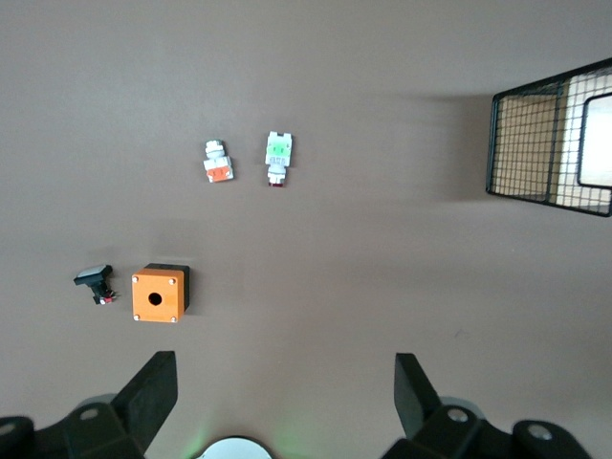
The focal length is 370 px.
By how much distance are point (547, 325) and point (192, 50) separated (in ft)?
2.51

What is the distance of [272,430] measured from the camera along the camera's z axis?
2.307 feet

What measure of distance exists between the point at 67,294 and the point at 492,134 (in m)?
0.77

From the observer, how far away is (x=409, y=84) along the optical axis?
57.8 cm

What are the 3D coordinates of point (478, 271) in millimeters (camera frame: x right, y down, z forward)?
(296, 65, 644)

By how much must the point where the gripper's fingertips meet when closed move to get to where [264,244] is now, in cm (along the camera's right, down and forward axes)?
(-6.5, -4.4, 46.4)

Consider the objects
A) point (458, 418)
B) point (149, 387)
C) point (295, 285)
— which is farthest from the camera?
point (295, 285)

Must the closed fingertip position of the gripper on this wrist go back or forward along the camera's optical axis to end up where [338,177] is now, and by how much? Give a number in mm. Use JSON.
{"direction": "forward", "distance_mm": 443}

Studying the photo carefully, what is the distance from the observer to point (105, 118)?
58.1cm

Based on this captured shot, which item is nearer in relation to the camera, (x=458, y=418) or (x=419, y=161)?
(x=458, y=418)

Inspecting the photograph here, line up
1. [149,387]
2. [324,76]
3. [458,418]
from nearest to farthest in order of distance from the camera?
1. [458,418]
2. [149,387]
3. [324,76]

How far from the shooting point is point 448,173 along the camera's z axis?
1.994 ft

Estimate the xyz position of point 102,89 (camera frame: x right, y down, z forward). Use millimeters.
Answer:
(-321, -225, 572)

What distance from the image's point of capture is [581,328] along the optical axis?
670mm

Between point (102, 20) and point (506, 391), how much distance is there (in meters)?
0.93

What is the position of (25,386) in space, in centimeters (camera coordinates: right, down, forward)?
(-52.1, 28.1, 67.5)

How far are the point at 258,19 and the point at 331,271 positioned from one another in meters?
0.41

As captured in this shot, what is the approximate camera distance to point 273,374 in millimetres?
678

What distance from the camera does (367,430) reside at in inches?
27.81

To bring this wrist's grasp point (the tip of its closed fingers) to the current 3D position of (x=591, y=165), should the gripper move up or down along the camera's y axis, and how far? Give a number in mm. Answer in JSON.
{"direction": "up", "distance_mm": 136}

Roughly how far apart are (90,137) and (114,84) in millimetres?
92

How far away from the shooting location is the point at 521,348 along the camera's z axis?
676 millimetres

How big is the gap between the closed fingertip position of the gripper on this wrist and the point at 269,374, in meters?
0.55

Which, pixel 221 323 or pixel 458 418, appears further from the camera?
pixel 221 323

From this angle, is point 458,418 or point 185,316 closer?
point 458,418

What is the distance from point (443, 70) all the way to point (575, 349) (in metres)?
0.56

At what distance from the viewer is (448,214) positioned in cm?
62.2
